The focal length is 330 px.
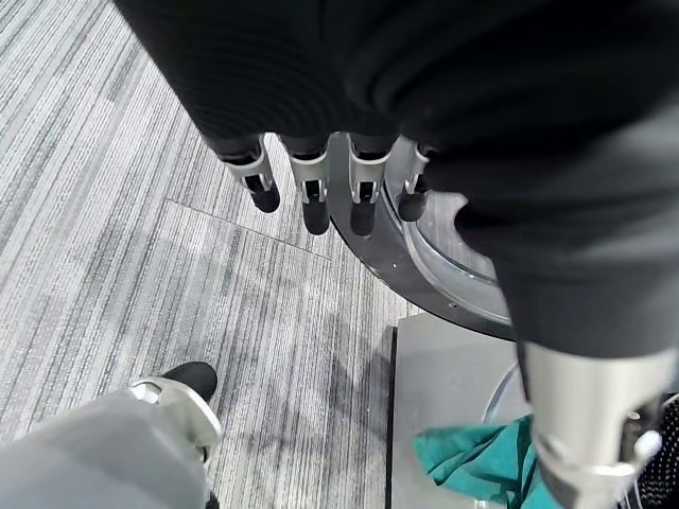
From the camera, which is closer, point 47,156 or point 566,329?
point 566,329

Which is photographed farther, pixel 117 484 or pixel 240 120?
pixel 117 484

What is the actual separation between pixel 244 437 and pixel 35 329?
32.1cm

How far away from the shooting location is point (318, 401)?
0.602 meters

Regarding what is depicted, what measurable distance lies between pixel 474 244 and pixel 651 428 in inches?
2.95

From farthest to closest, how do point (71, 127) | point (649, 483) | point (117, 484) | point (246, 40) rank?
point (71, 127)
point (649, 483)
point (117, 484)
point (246, 40)

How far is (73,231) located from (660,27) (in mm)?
629

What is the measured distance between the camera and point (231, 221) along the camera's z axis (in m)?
0.614

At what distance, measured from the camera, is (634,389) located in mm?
82

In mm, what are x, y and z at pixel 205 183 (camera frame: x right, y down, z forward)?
(-259, -168, 611)

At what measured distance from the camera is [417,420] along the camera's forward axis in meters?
0.586

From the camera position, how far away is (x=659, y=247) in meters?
0.063

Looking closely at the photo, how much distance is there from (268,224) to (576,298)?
2.050 ft

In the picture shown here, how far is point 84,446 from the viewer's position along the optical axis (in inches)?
6.74

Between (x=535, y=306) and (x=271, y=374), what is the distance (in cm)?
54.6

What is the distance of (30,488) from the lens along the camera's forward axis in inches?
5.64

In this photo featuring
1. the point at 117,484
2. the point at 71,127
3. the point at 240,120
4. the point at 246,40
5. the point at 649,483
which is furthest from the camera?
the point at 71,127

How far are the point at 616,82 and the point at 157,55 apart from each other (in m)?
0.083

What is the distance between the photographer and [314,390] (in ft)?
1.982

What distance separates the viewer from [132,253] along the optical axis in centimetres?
51.8

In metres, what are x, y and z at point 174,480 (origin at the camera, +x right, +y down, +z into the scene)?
(-0.097, 0.116, 0.189)

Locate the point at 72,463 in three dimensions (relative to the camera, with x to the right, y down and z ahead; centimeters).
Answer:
(-13.3, 9.2, 16.2)

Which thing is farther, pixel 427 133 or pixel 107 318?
pixel 107 318
